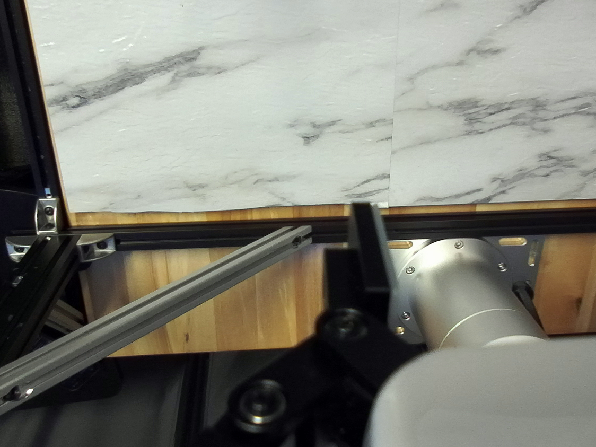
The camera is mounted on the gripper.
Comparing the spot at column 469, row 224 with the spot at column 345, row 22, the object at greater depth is the spot at column 469, row 224.
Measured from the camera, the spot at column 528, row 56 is 49.4 centimeters away.
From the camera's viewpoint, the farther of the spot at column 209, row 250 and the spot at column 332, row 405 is the spot at column 209, row 250.
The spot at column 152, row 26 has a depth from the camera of 46.3 centimeters.
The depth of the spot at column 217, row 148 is 51.1 centimeters.
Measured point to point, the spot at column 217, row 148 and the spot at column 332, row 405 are 43.1 centimeters apart.
